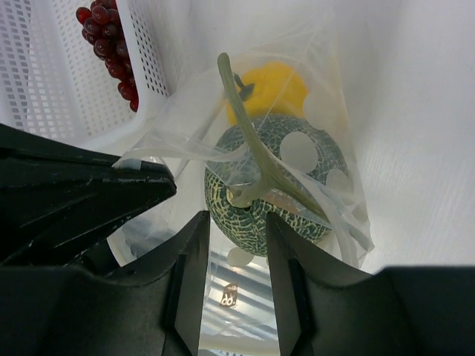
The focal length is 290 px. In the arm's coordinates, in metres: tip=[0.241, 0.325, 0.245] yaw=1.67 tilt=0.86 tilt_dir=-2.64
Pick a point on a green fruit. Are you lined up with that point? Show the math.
Green fruit: pixel (278, 186)
Spot straight below the gripper: (265, 204)
Error right in the picture ≈ 0.017 m
Error up in the picture ≈ 0.015 m
Picture right, in the arm's axes = (cos(yaw), sin(yaw)) = (cos(1.67), sin(1.67)) = (-0.099, 0.995)
Picture up, in the arm's axes = (-sin(yaw), cos(yaw)) = (-0.995, -0.099)
Move = error right * picture right + error up * picture up = 0.017 * (-0.099, 0.995) + 0.015 * (-0.995, -0.099) = (-0.017, 0.015) m
Goal = tip + move = (0.241, 0.325) + (-0.017, 0.015) = (0.224, 0.340) m
Distance to move = sqrt((-0.017)^2 + 0.015^2) = 0.023 m
Lined up (within 0.02 m)? 0.023 >= 0.02, so no
